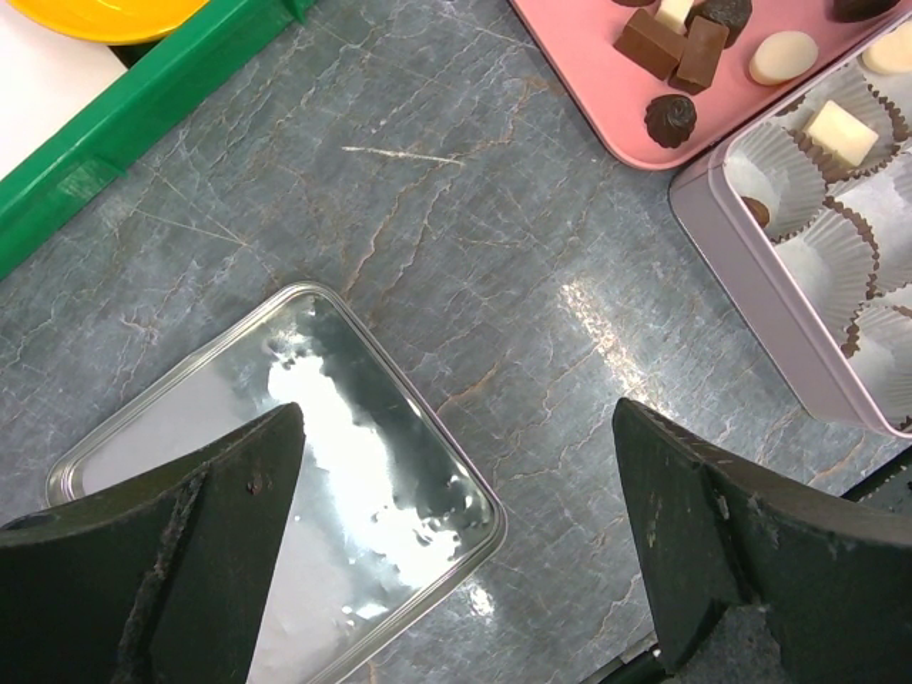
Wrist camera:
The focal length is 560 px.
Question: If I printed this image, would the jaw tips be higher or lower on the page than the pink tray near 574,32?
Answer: lower

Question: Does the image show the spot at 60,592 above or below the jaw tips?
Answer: below

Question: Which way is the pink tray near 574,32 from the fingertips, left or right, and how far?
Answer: 2.6 in to the right

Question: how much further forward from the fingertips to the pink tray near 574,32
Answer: 10.2 in

